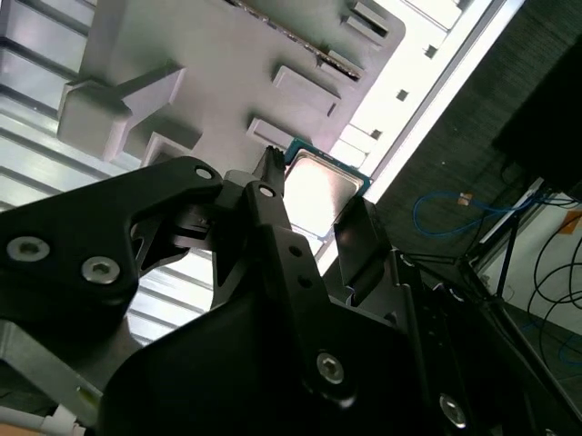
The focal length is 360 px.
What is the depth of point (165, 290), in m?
0.420
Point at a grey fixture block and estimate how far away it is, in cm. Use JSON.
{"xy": [300, 88], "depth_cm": 29.4}
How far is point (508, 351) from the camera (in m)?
0.103
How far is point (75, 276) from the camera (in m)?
0.063
